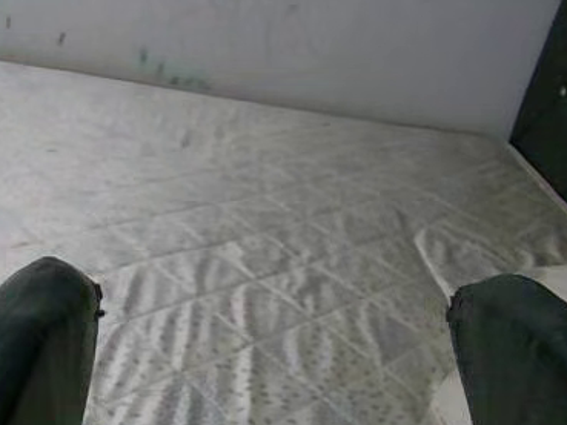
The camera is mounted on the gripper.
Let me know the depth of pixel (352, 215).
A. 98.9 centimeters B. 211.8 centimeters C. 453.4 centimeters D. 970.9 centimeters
A
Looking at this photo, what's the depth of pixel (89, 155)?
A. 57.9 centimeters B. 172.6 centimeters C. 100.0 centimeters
C
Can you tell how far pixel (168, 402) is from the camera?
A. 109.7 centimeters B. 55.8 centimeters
B
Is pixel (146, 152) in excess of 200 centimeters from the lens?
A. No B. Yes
A
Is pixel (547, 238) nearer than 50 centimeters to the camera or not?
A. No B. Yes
A
